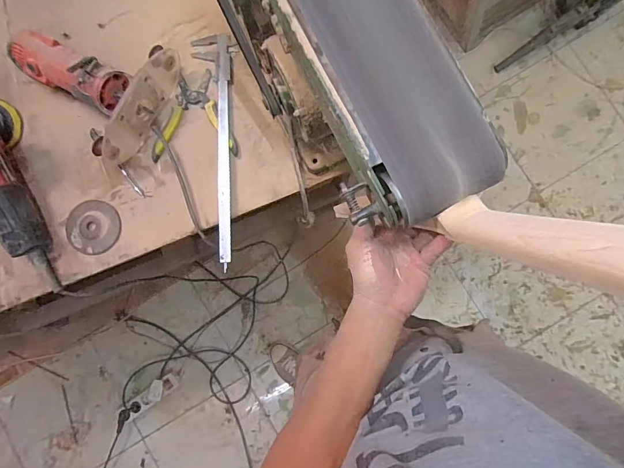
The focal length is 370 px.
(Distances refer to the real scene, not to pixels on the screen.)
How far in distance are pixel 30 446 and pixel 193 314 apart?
693 millimetres

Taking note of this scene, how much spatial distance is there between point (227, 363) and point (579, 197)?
1344mm

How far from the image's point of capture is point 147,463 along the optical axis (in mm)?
1243

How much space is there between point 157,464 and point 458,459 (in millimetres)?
1311

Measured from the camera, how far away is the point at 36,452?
125.2 cm

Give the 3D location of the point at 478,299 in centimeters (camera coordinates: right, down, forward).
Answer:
(56.7, 22.4, 127.1)

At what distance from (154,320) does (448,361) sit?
3.772 ft

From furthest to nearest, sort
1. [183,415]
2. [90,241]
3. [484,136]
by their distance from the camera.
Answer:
[183,415]
[90,241]
[484,136]

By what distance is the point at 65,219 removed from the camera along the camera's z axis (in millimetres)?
609

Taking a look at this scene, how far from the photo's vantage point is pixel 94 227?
1.983 ft

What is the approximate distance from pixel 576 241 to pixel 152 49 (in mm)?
616

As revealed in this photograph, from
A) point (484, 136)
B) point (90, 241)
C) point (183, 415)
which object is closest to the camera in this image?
point (484, 136)

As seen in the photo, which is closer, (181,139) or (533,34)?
(181,139)

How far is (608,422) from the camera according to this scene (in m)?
0.269

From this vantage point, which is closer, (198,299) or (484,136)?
(484,136)

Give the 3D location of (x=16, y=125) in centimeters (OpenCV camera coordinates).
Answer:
(-49.5, -18.2, 62.6)

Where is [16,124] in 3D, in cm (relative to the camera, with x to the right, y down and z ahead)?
(-49.5, -18.4, 62.6)

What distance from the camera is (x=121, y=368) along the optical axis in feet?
4.093

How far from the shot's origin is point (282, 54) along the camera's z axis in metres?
0.425

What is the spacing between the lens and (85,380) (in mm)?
1264

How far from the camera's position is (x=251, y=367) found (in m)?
1.277

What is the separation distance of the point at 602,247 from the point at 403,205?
0.540ft
